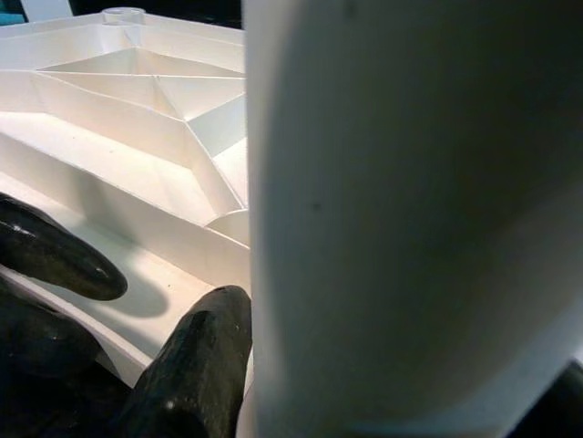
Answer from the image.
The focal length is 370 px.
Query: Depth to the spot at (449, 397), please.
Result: Around 6.2 centimeters.
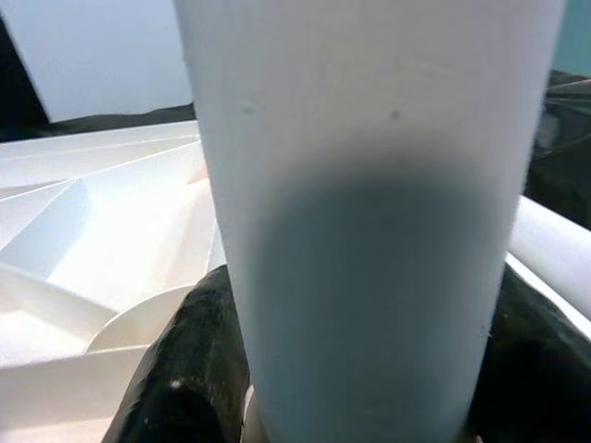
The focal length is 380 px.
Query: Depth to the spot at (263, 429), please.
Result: Around 6.7 centimeters.
